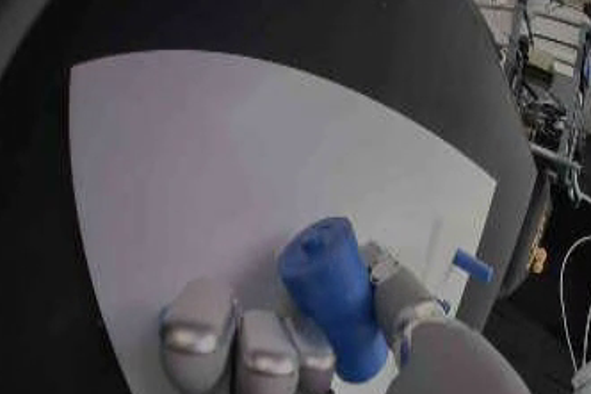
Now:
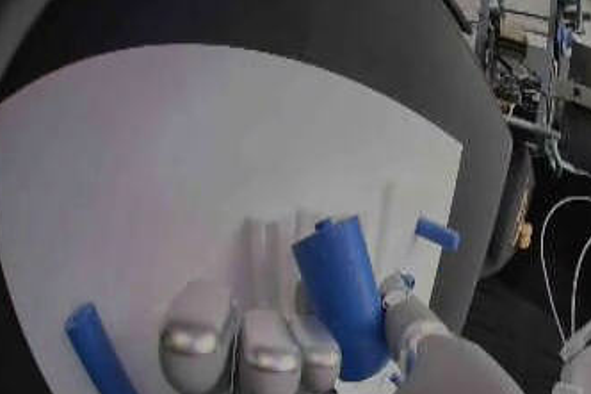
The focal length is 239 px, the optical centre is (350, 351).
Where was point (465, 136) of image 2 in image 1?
[498, 171]
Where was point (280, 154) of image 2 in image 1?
[356, 187]
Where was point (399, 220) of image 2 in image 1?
[441, 253]
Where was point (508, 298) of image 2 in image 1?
[520, 322]
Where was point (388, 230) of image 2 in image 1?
[431, 261]
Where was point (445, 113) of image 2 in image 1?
[484, 152]
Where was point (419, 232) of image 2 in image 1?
[455, 263]
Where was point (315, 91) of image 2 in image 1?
[389, 132]
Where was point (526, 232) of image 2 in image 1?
[539, 257]
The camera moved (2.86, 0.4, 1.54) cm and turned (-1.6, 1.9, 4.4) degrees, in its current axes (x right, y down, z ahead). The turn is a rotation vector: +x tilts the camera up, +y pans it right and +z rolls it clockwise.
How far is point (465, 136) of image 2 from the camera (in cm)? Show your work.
Match in image 1: (498, 171)
Lens distortion: too large to triangulate
Estimated depth ≈ 23.7 cm
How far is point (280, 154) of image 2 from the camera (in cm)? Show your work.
Match in image 1: (356, 187)
Lens distortion: too large to triangulate
Estimated depth ≈ 9.9 cm
